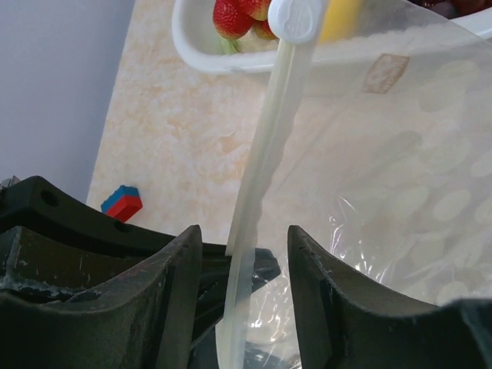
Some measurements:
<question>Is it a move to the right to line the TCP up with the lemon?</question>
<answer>Yes</answer>
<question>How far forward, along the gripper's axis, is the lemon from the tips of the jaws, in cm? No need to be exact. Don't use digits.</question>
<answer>Eighteen centimetres</answer>
